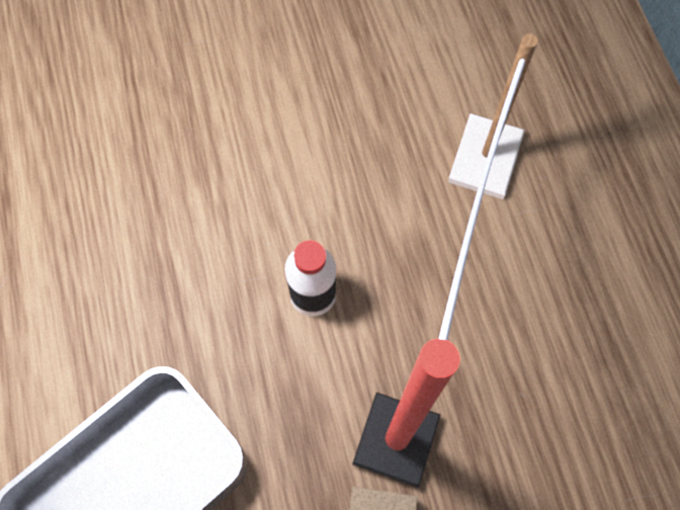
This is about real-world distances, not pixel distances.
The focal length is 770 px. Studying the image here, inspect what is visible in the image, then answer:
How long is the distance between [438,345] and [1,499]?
480 millimetres

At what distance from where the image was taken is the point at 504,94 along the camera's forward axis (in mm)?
762

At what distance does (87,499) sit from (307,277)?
30.4cm

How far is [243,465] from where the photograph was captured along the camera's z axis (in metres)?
0.736

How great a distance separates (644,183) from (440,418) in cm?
36.1

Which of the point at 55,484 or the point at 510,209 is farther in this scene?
the point at 510,209

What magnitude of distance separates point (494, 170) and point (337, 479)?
37.7cm

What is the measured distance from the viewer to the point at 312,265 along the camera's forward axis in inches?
28.35

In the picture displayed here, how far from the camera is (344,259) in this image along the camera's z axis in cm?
84.7

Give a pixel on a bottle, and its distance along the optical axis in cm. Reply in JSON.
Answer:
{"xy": [311, 278], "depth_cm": 73.6}

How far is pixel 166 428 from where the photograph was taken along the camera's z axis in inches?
30.62

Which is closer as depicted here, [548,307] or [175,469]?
[175,469]

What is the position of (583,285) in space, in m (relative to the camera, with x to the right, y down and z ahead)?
(0.264, 0.033, 0.837)

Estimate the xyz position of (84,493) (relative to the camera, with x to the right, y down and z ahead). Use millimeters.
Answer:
(-249, 232, 755)

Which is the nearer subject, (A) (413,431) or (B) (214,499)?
(A) (413,431)

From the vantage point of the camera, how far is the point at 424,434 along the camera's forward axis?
30.12 inches

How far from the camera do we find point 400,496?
73.3 cm

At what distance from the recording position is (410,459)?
0.756 m
